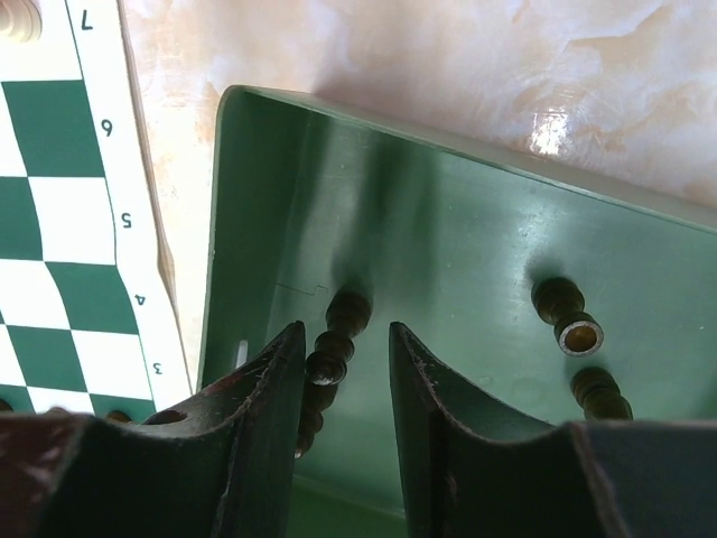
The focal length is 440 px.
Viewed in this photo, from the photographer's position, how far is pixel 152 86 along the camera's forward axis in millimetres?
162

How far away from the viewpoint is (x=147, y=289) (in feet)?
0.638

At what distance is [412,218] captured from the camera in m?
0.163

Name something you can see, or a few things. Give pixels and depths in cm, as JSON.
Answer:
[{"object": "tray floor", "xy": [448, 224], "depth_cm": 16.2}]

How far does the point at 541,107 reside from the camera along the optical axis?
144 millimetres

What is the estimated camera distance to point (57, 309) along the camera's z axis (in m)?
0.208

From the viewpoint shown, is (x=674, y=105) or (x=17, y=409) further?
(x=17, y=409)

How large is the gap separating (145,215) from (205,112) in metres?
0.052

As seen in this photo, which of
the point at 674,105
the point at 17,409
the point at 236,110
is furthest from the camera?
the point at 17,409

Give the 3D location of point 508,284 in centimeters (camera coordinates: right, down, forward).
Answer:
(5.7, 0.4, 16.6)

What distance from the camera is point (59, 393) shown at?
0.228 meters

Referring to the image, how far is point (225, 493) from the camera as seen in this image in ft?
0.185

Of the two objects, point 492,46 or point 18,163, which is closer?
point 492,46

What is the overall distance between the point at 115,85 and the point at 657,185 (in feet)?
0.647

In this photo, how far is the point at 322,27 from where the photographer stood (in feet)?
0.477

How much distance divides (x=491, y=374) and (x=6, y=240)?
0.732ft

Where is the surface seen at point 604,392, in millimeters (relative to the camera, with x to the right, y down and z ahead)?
(91, 44, 160)

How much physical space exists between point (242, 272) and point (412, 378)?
63 mm
